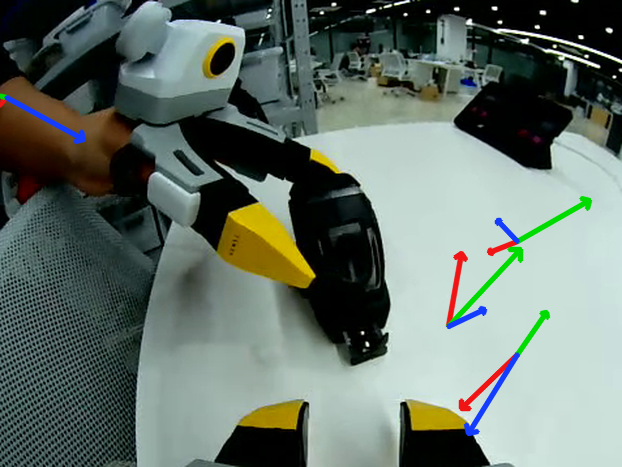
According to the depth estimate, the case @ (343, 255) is 15 centimetres from the camera.
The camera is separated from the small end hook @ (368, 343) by 16 centimetres.
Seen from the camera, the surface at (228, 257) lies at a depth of 14 centimetres.
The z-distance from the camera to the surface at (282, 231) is 14 centimetres.
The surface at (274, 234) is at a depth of 14 centimetres.
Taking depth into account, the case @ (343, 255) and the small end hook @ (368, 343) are 6 centimetres apart.
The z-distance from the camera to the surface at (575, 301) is 15 centimetres.
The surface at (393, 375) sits 15 centimetres from the camera.
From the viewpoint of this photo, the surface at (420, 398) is 13 centimetres away.
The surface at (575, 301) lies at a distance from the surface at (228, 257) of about 27 centimetres.
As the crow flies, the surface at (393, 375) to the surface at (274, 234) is 11 centimetres.
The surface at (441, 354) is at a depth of 15 centimetres.
